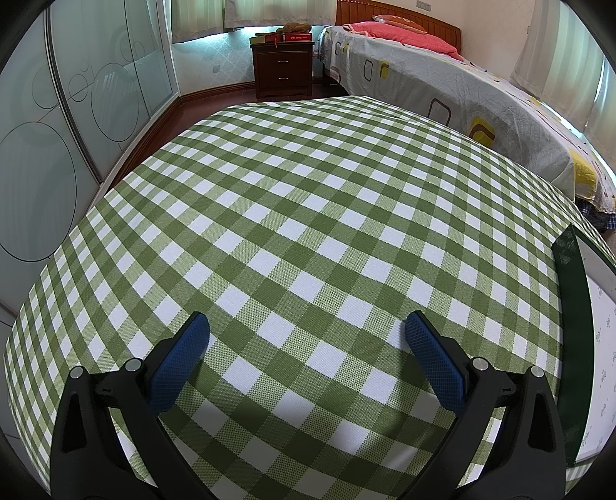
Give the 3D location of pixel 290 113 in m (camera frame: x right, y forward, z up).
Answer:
(-0.021, 0.257, 0.165)

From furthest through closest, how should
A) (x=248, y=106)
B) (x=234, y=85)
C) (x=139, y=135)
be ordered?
(x=234, y=85), (x=139, y=135), (x=248, y=106)

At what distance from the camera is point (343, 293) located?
4.82 inches

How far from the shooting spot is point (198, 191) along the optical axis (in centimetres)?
17.0

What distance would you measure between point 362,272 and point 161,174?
0.649 feet

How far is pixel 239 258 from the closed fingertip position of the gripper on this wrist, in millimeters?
49

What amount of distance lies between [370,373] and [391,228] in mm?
92

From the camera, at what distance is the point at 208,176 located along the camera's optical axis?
0.593ft

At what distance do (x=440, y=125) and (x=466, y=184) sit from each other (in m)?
0.21

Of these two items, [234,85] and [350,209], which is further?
[234,85]

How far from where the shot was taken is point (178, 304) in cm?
11.6

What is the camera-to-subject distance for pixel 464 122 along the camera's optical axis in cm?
44.1

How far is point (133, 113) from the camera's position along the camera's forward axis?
3.269ft

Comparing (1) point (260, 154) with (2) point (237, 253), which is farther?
(1) point (260, 154)

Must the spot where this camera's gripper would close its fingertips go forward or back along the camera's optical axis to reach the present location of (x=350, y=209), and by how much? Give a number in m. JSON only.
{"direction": "forward", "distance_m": 0.027}

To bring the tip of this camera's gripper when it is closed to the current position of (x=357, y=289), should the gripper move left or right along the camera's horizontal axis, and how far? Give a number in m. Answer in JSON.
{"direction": "right", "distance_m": 0.027}

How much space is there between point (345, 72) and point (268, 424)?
5.060 ft

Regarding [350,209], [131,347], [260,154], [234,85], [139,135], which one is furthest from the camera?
[234,85]

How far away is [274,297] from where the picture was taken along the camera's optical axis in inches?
4.76

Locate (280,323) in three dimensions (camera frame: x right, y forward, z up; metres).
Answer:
(-0.014, 0.113, -0.037)

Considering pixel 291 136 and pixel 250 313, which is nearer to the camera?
pixel 250 313

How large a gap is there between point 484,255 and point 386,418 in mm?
128

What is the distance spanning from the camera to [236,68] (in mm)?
1586

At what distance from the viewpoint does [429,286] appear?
124 mm

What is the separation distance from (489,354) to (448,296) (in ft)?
0.15

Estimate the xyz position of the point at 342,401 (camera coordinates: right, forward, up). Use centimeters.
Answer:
(1.5, 9.0, -6.9)

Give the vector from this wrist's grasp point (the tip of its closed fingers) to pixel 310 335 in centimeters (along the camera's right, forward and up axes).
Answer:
(0.1, -2.1, -0.7)
